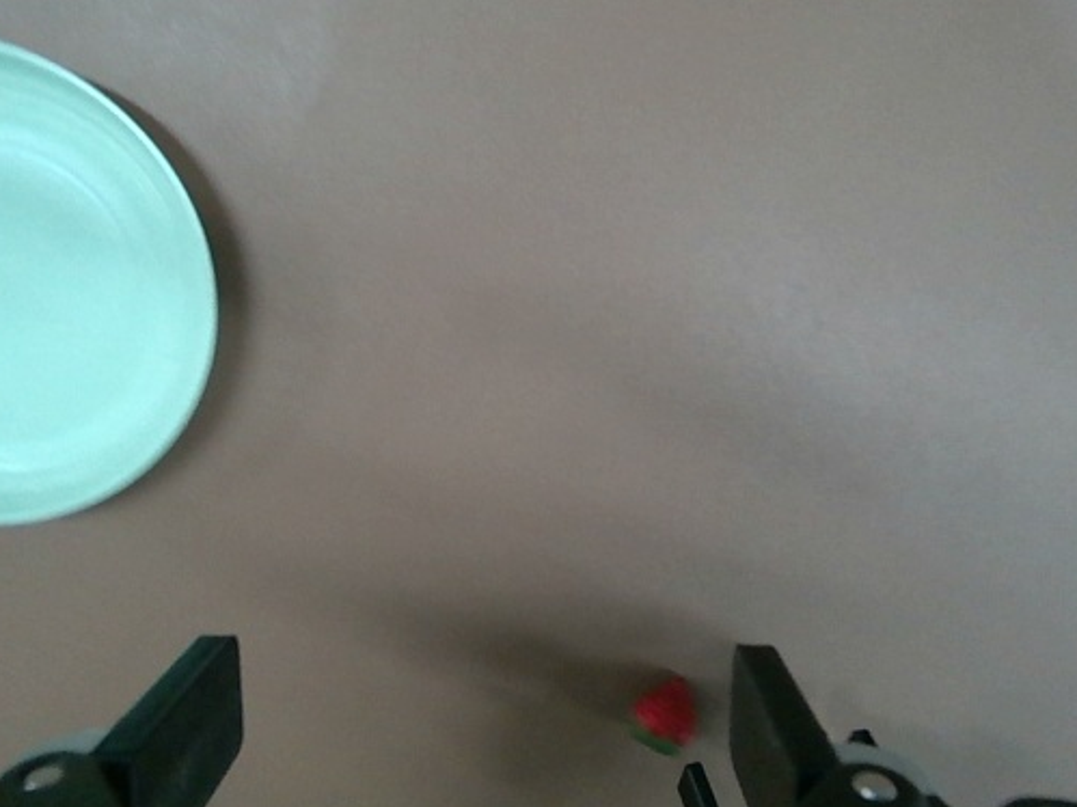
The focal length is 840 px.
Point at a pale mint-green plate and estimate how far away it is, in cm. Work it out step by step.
Pixel: (31, 290)
Opposite edges: (29, 52), (29, 521)
Size in pixels = 521 - 52 = 469 px
True size ~ 19.3 cm
Depth = focal length * true size / size in pixels = 840 * 19.3 / 469 = 34.6 cm
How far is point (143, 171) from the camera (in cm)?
34.1
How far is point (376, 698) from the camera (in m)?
0.42
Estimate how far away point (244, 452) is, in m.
0.39
